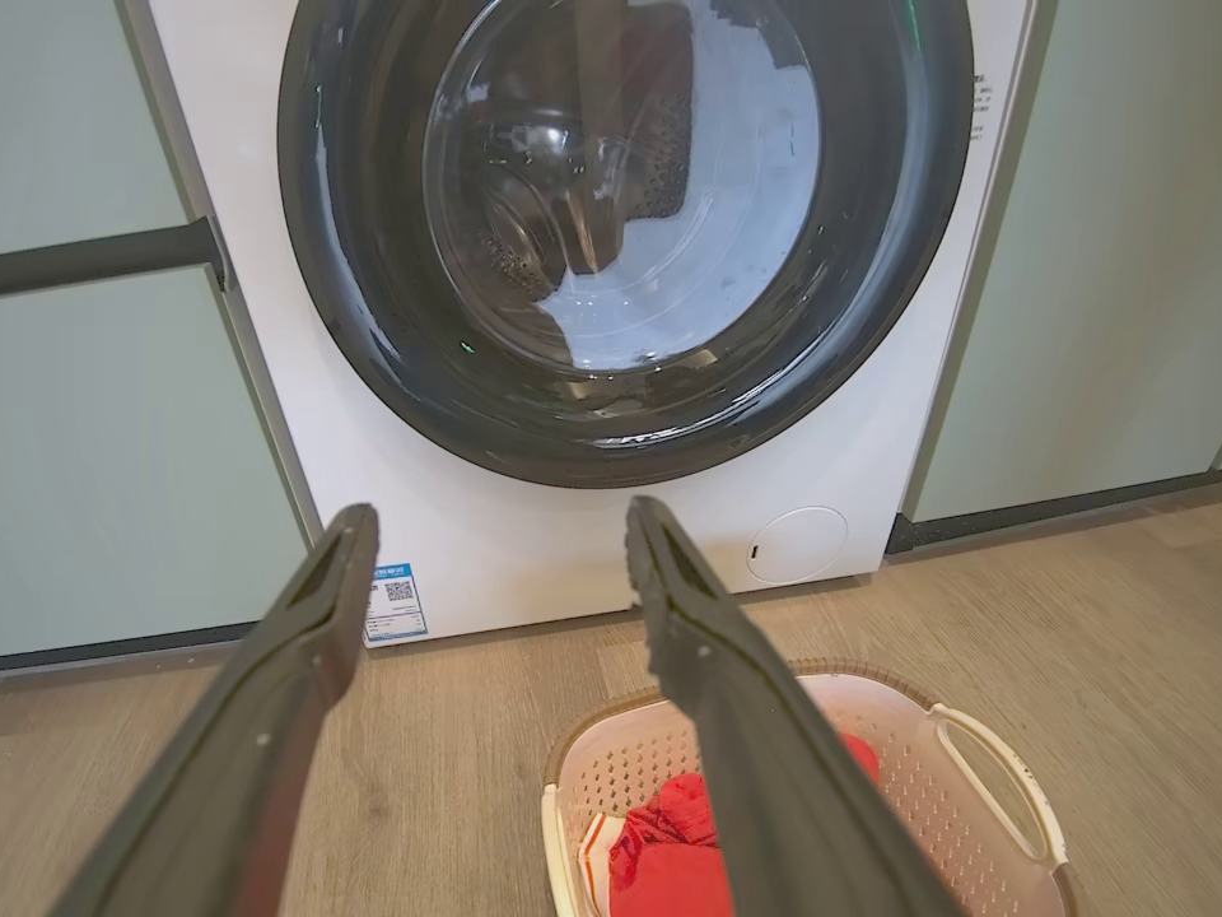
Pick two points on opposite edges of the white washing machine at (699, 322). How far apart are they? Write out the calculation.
Actual size ≈ 60.0 cm
Edges: (250, 322), (952, 322)
Size in the image = 952 - 250 = 702 px
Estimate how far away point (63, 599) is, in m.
0.629
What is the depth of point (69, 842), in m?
0.576
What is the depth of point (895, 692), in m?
0.454
